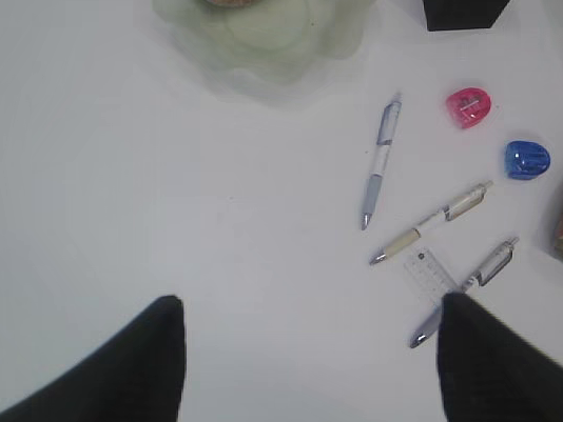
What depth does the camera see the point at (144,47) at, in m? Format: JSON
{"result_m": 0.533}
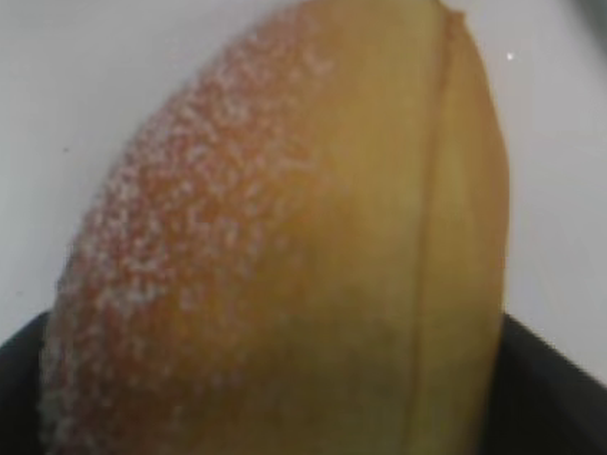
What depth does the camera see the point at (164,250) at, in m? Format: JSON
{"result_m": 0.088}
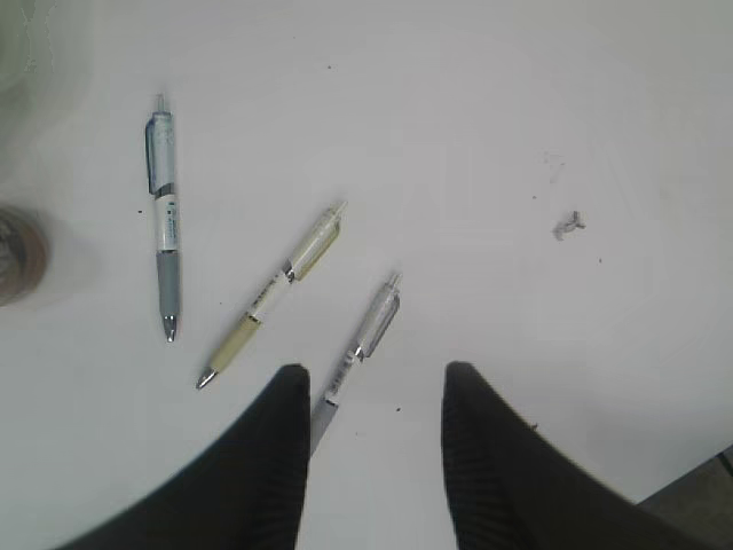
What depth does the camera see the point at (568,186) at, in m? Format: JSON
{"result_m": 0.389}
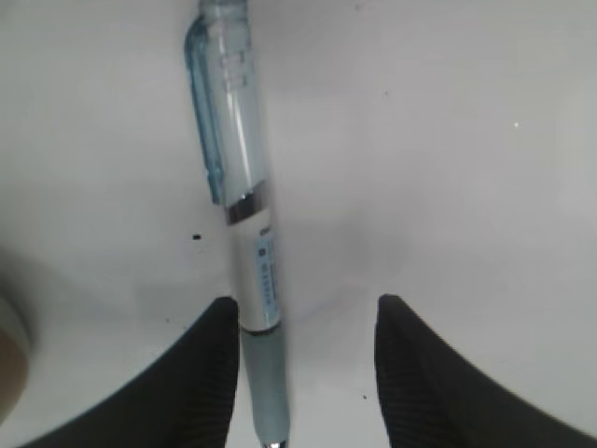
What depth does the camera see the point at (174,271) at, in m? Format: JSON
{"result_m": 0.130}
